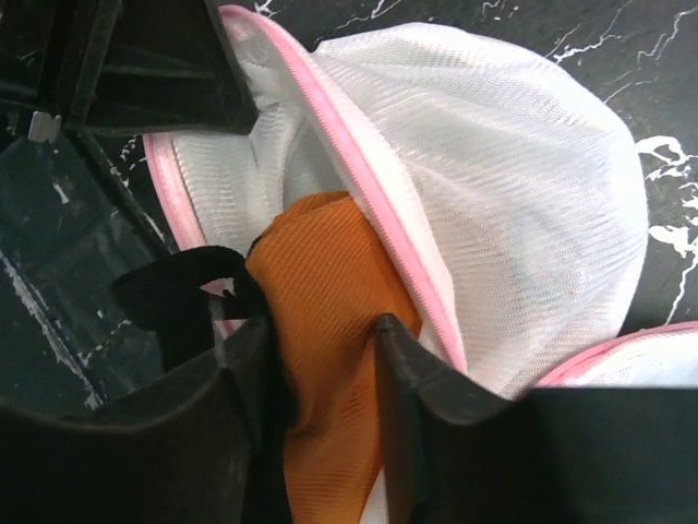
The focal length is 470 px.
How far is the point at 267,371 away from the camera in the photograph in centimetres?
13.0

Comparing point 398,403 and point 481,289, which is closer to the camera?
point 398,403

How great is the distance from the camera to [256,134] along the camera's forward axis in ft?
0.65

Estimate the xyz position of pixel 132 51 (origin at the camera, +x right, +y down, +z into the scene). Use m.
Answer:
(-0.069, -0.067, 0.150)

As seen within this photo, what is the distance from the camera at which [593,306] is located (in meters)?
0.17

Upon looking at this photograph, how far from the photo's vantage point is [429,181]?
7.07 inches

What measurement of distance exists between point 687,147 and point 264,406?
207 millimetres

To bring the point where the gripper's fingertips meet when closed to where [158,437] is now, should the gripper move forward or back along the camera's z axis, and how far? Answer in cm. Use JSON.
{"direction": "back", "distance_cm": 9.4}

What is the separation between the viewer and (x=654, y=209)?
0.21 metres

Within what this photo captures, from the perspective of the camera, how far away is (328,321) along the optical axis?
132mm

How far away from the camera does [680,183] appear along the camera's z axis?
0.673ft

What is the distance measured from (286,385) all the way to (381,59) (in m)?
0.13

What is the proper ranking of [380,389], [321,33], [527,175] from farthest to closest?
[321,33]
[527,175]
[380,389]

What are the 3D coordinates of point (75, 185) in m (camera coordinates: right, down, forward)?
(-0.138, -0.039, 0.237)

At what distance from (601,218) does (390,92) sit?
0.09 metres

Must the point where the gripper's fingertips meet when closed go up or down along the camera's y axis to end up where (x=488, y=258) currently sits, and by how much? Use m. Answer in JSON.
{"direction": "up", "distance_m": 0.021}

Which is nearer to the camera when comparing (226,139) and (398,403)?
(398,403)

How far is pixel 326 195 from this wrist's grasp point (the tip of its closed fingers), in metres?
0.04

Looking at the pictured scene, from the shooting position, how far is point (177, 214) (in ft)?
0.63

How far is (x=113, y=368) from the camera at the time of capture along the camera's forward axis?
0.770ft

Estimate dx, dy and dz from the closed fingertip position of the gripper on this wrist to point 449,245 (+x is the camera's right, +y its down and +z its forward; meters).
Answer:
(0.046, -0.025, 0.028)

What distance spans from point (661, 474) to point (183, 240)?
0.19 metres

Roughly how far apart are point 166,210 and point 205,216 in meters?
0.02

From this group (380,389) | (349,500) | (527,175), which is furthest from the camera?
(527,175)

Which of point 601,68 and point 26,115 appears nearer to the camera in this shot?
point 26,115

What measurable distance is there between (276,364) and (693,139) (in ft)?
0.66

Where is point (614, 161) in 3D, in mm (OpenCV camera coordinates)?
(92, -35, 163)
